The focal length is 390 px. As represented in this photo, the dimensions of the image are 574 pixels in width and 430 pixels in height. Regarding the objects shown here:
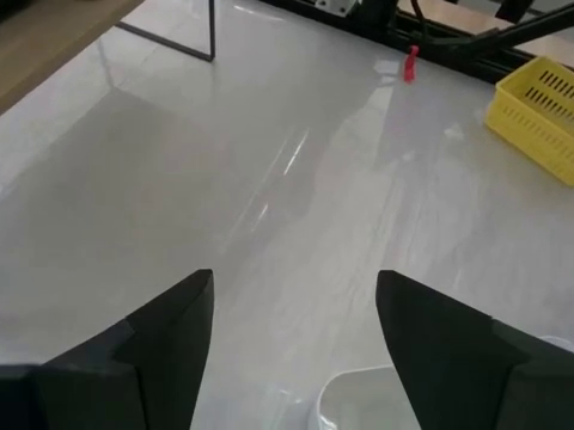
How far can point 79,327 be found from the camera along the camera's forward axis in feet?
1.057

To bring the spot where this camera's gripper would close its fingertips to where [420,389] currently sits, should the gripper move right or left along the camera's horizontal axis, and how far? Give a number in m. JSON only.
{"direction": "right", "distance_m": 0.026}

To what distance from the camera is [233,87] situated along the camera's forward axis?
1.632 ft

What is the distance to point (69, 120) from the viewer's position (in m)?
0.437

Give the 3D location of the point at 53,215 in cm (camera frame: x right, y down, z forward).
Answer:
(-23.5, 0.1, 37.2)

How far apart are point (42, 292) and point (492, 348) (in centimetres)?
37.2

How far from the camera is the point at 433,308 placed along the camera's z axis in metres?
0.081

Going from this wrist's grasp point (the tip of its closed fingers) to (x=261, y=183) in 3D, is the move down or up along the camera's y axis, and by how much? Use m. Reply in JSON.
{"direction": "up", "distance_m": 0.055}

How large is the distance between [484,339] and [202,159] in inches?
15.53

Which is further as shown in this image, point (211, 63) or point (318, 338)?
point (211, 63)

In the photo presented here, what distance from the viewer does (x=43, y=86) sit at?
1.507 feet

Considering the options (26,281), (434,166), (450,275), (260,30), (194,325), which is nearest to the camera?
(194,325)

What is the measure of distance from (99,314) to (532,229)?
0.455 m

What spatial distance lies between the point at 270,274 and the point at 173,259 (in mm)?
94

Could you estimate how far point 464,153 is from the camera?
490 mm

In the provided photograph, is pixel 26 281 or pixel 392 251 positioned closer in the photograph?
pixel 26 281

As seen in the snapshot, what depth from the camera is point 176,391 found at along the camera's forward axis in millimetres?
73

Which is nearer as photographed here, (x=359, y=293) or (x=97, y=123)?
(x=359, y=293)

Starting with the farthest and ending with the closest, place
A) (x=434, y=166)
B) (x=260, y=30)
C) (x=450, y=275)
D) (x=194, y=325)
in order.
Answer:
(x=260, y=30) → (x=434, y=166) → (x=450, y=275) → (x=194, y=325)

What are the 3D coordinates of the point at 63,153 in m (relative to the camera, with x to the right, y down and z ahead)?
(-0.247, -0.068, 0.412)

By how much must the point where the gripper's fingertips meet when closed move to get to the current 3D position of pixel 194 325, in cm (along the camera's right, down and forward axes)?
(-2.3, 0.4, -2.7)

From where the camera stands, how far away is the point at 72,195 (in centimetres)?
38.7

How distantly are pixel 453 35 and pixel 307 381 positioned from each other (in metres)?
0.532

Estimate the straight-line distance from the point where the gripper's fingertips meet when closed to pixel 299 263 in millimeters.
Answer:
273

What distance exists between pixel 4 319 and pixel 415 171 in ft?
1.458

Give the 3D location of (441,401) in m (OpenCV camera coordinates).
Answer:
(0.030, 0.037, 0.077)

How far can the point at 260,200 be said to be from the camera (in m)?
0.413
